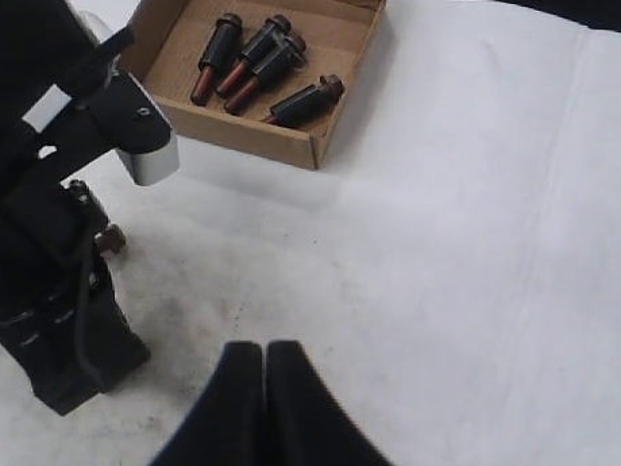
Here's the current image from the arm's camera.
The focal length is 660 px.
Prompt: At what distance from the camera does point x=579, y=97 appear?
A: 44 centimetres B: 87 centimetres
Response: A

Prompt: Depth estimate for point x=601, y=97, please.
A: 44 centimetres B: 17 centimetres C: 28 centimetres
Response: A

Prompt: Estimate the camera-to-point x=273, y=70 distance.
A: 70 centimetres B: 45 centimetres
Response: B

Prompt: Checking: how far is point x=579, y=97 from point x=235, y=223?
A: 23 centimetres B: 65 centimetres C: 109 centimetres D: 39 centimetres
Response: A

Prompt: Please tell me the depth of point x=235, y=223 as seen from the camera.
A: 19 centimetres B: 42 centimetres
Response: B

